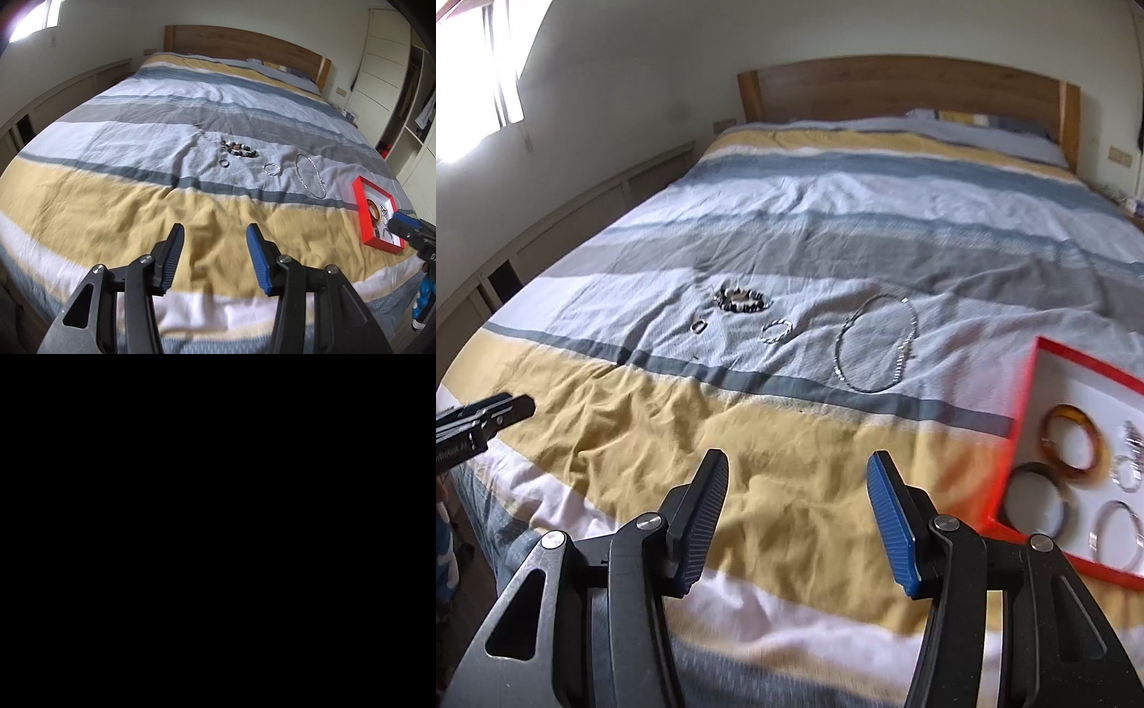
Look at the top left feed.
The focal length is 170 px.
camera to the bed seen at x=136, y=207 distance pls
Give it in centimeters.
About 24.4 centimeters from the camera.
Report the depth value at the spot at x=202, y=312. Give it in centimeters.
Estimated at 15.8 centimeters.
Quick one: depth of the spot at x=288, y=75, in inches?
Around 49.4 inches.
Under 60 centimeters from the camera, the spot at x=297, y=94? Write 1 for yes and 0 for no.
0
